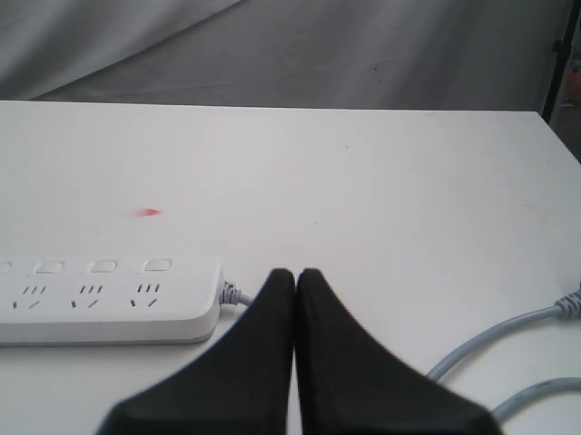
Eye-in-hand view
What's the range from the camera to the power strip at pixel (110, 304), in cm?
31.7

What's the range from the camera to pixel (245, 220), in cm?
44.8

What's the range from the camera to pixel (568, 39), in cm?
104.1

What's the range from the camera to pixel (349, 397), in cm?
5.9

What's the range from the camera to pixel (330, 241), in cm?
42.0

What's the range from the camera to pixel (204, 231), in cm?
43.5

